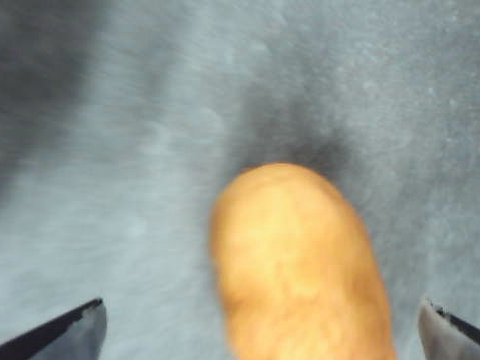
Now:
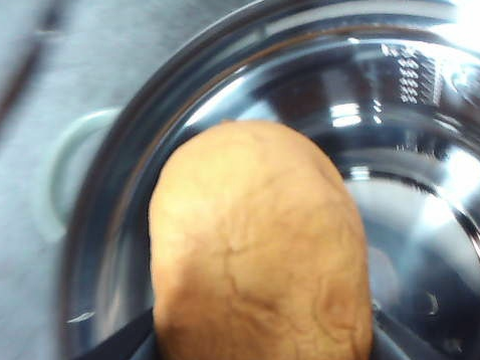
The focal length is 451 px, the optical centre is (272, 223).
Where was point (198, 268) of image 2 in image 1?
moved
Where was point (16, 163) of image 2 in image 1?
out of view
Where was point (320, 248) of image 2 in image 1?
moved
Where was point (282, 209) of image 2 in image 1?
moved
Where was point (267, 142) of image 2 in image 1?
moved
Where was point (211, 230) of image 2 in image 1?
moved
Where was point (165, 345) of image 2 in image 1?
on the gripper
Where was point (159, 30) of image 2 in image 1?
out of view
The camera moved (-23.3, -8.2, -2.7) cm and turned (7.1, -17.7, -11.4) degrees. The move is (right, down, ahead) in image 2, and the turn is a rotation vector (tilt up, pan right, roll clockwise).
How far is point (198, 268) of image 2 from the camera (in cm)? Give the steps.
Same point in image 1: it moved, so can't triangulate
Depth ≈ 9.5 cm
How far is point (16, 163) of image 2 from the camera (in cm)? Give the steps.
Same point in image 1: out of view, so can't triangulate
Depth ≈ 38.0 cm
